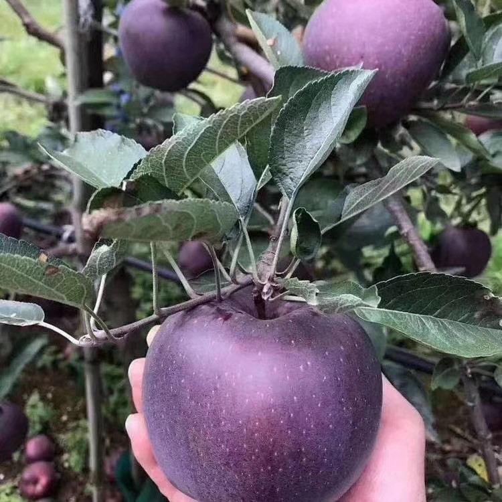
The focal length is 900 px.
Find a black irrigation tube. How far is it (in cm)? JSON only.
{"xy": [71, 239], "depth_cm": 119.6}
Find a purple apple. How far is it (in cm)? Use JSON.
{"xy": [462, 250], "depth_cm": 110.5}
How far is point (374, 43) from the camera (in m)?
0.748
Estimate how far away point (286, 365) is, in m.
0.582
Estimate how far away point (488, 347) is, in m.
0.583
